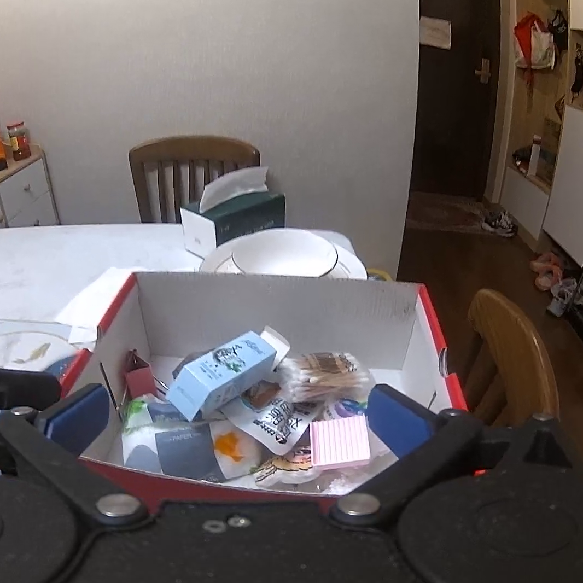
open gripper how much for the blue carton, in centimetres? Reply in plain English.
Edge to edge, the blue carton spans 3.8 cm.
How long is the blue carton physically, in centimetres? Reply in plain English.
Measured end to end, the blue carton is approximately 8.7 cm.
The red-rimmed cardboard box at (165,315) from the pink ribbed block at (338,443), distance, in centimetres? Reply in plain English.
Going straight from the red-rimmed cardboard box at (165,315) to the pink ribbed block at (338,443) covers 21.2 cm.
Of the red-rimmed cardboard box and the blue carton, which lies nearer to the camera? Reply in plain English.
Looking at the red-rimmed cardboard box and the blue carton, the camera sits closer to the blue carton.
Who is nearer to the camera, the pink ribbed block or the bowl? Reply in plain English.
Of the two, the pink ribbed block and the bowl, the one nearest the camera is the pink ribbed block.
